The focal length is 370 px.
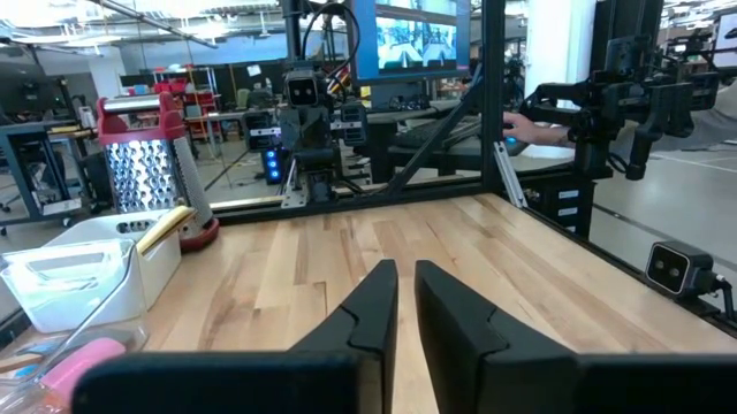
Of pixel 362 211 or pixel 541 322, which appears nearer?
pixel 541 322

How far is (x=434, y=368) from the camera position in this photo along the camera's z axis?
85mm

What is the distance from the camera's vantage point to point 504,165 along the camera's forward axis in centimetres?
62.5

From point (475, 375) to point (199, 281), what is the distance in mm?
422

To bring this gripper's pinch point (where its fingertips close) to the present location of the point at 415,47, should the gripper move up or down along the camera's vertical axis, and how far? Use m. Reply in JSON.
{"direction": "up", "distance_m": 0.408}

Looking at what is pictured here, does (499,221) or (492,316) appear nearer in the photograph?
(492,316)

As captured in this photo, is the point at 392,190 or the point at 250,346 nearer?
the point at 250,346

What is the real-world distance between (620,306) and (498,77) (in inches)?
17.81

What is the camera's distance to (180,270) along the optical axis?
1.468 ft

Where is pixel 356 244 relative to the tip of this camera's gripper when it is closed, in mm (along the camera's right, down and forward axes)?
(-30, 24, 364)

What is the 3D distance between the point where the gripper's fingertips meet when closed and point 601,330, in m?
0.275

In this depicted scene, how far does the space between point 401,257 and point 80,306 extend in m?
0.332

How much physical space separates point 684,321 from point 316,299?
0.322 metres

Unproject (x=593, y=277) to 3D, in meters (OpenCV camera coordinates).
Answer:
(0.221, 0.068, 0.369)

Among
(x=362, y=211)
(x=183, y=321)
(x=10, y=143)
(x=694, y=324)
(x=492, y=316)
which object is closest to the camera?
(x=492, y=316)

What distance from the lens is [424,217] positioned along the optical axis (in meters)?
0.530

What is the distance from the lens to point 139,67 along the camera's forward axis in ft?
9.193

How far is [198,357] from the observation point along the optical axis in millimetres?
36

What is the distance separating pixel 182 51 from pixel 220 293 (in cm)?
309.5

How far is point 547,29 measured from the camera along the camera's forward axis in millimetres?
2331

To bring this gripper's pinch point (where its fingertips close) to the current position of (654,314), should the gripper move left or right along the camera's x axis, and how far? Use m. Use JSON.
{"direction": "right", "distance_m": 0.232}

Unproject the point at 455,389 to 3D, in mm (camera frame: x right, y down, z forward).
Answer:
(16, 35, 72)

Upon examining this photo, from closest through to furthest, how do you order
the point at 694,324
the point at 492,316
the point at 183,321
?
1. the point at 492,316
2. the point at 694,324
3. the point at 183,321

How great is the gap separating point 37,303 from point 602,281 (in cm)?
55.0

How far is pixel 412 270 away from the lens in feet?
1.333

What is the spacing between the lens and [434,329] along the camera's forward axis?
0.274 feet

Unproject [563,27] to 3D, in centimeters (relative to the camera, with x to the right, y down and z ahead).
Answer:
(118.0, -112.7, 227.1)
